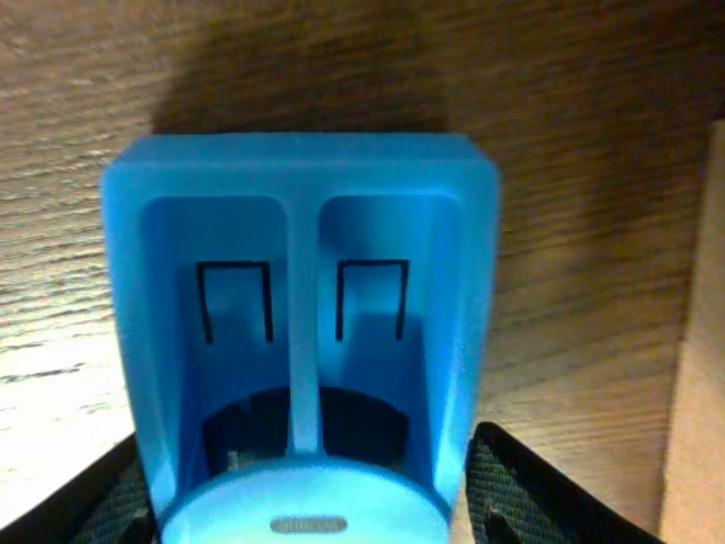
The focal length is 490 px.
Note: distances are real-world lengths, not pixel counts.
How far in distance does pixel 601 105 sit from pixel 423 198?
3.4 centimetres

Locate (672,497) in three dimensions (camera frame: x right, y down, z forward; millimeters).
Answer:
(72, 52, 118)

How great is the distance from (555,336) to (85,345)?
0.305 feet

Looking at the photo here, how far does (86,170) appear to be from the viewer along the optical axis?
7.6 cm

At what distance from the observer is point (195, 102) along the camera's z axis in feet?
0.24

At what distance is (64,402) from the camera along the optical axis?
9.8 centimetres

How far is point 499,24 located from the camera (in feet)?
0.24

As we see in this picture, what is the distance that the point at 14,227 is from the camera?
0.262 ft

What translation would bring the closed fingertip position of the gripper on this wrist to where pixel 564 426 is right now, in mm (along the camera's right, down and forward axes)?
(53, 1, 18)

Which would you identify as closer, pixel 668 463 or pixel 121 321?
pixel 121 321

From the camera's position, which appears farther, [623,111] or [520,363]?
[520,363]

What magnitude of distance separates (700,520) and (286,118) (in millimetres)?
117

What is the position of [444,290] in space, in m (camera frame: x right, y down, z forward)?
(0.012, 0.003, 0.071)

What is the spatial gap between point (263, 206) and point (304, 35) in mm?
26

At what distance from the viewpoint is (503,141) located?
0.265 feet

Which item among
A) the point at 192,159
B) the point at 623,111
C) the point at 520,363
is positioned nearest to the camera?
the point at 192,159

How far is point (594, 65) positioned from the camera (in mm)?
77

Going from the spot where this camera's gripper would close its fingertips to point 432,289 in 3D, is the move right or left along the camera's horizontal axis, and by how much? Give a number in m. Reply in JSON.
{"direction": "right", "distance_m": 0.019}

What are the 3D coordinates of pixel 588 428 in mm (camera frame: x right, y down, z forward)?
(51, 35, 114)

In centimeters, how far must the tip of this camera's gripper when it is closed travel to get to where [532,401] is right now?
4.7

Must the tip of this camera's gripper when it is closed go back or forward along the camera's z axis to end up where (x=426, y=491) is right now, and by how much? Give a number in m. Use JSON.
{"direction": "back", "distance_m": 0.018}

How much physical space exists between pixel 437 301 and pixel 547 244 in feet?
0.10

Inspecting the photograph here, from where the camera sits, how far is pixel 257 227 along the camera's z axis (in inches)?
2.71

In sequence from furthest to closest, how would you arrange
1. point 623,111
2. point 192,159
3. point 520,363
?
point 520,363
point 623,111
point 192,159

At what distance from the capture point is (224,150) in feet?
0.21

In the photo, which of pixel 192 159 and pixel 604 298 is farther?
pixel 604 298

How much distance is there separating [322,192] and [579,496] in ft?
0.17
